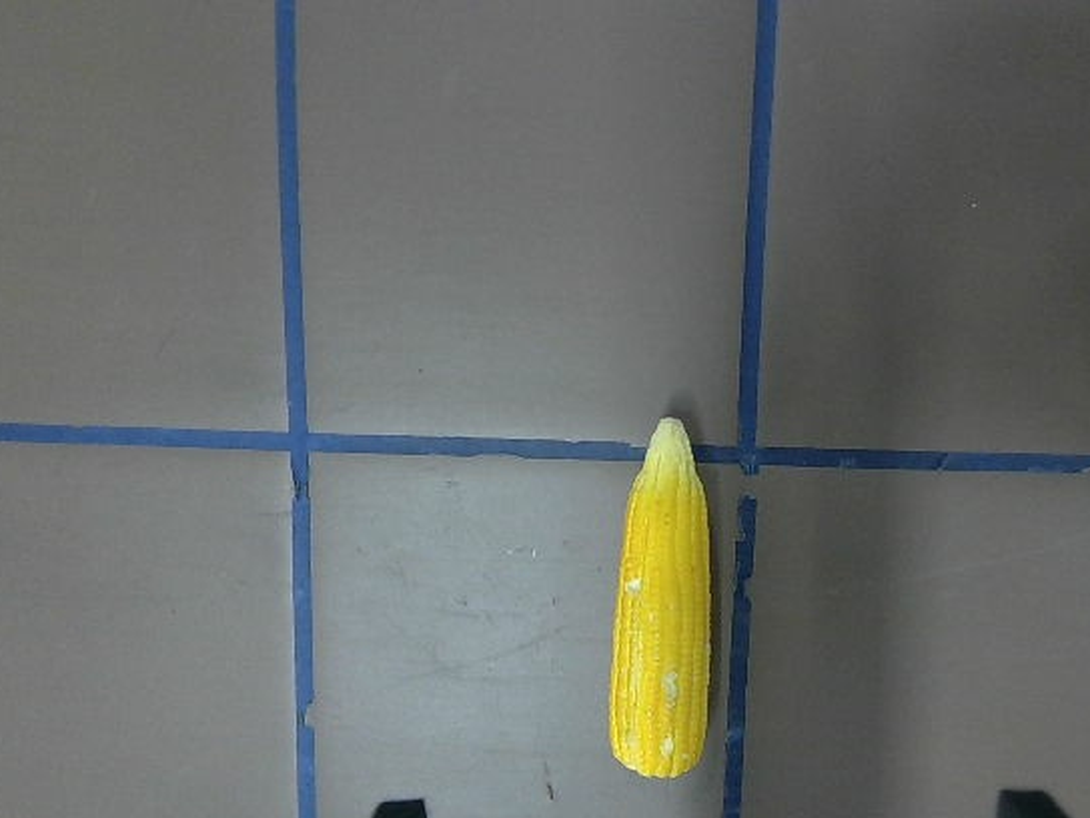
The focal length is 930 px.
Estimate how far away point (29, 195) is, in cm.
47.0
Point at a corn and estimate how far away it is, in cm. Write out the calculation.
Location: (662, 610)
Edges: (656, 776), (672, 418)
Apparent size = sqrt((672 - 656)**2 + (776 - 418)**2) = 358 px
True size ~ 18.0 cm
Distance from the camera = focal length * true size / apparent size = 930 * 18.0 / 358 = 46.8 cm
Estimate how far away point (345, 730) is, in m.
0.515
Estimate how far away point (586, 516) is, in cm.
49.5
